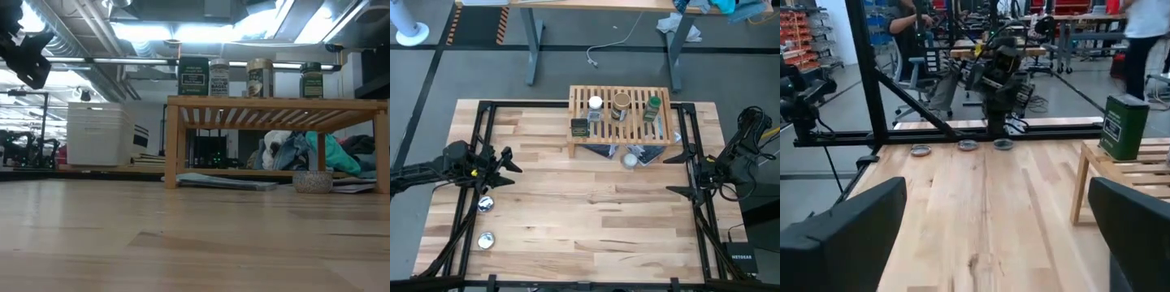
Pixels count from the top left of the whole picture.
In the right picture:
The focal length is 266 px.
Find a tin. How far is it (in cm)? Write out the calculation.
Location: (1123, 126)
Edges: (1117, 160), (1129, 95)
Size in the image = √((1129 - 1117)² + (160 - 95)²) = 66 px
Actual size ≈ 9.0 cm
Distance = focal length × actual size / size in the image = 266 × 9.0 / 66 = 36.3 cm
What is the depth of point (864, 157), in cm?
73.5
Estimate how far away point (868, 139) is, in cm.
82.0
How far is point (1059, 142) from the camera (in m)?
0.801
